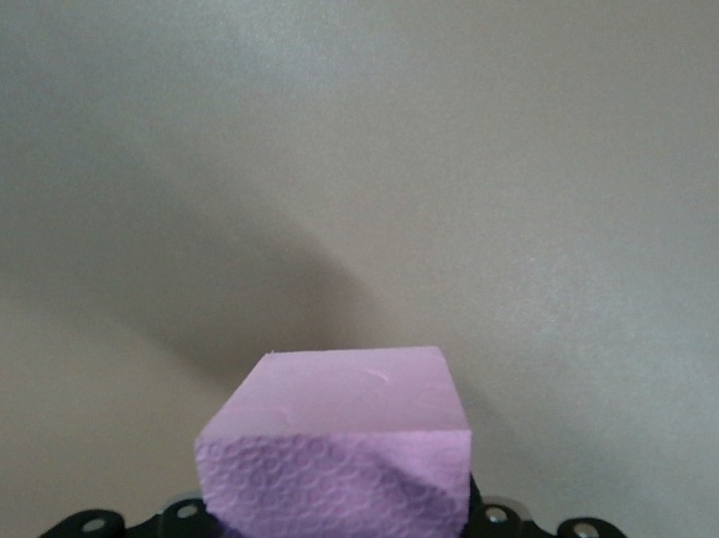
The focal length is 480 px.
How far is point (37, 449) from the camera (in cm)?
24.1
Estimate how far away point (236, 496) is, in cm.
10.6
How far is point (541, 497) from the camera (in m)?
0.25
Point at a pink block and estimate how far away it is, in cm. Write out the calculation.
Position in the image: (333, 460)
Edges: (198, 470), (468, 470)
Span in pixels = 468 - 198 = 270 px
Real span ≈ 5.9 cm
Depth = focal length × real span / span in pixels = 480 × 5.9 / 270 = 10.5 cm
